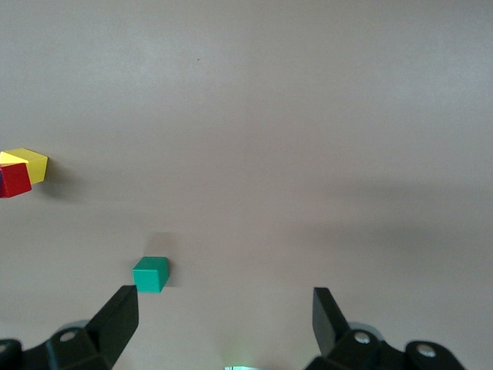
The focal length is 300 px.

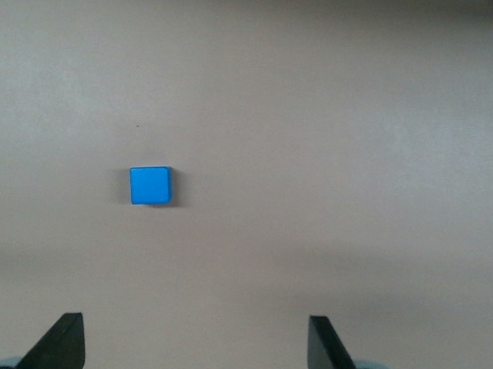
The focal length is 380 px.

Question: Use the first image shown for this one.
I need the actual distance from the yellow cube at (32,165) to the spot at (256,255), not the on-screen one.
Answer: 43.4 centimeters

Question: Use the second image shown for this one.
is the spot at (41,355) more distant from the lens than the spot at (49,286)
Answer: no

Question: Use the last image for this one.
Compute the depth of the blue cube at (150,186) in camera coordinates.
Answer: 50.0 centimeters

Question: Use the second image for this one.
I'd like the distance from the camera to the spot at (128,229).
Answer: 55.3 centimeters

